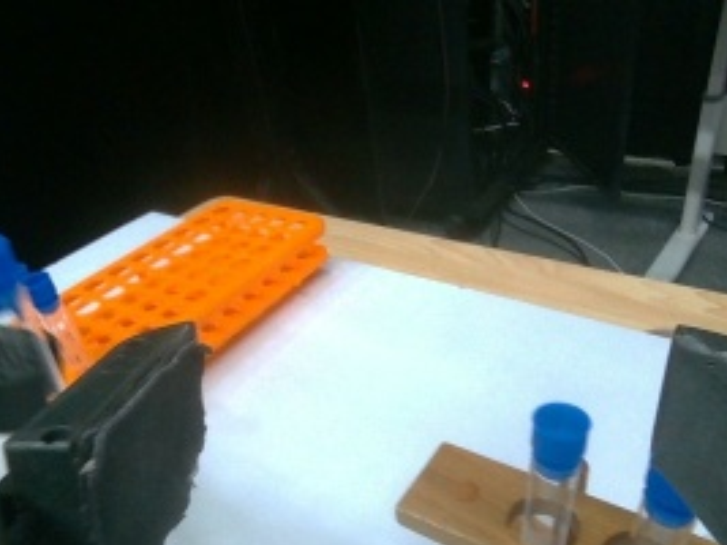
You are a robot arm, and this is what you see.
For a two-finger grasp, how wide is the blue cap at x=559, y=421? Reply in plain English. 1.4 centimetres
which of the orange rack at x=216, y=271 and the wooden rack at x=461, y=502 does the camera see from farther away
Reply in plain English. The orange rack.
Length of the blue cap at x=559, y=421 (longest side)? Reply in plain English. Roughly 2.1 centimetres.
